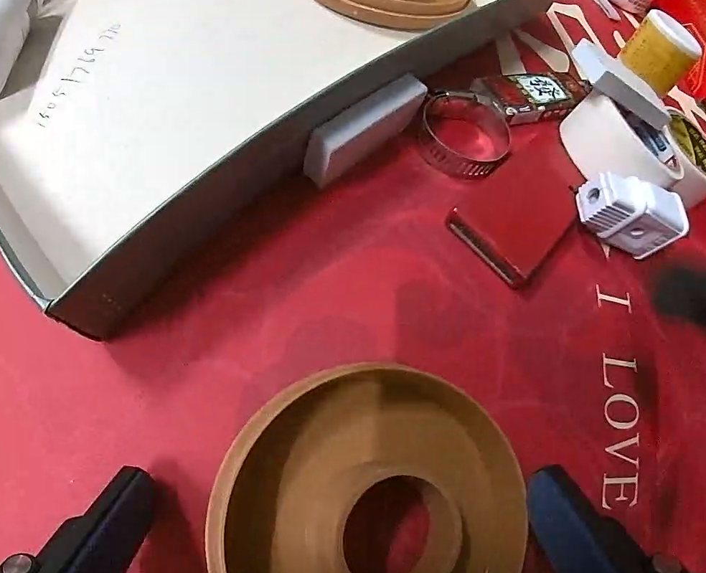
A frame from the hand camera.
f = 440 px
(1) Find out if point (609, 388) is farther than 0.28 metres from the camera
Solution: No
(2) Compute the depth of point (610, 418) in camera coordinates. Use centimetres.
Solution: 13.2 centimetres
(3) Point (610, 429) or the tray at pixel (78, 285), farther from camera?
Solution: Point (610, 429)
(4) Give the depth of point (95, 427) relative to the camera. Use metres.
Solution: 0.107 metres
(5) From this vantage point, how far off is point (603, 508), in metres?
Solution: 0.119 metres
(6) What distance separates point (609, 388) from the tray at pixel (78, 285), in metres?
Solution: 0.166 metres
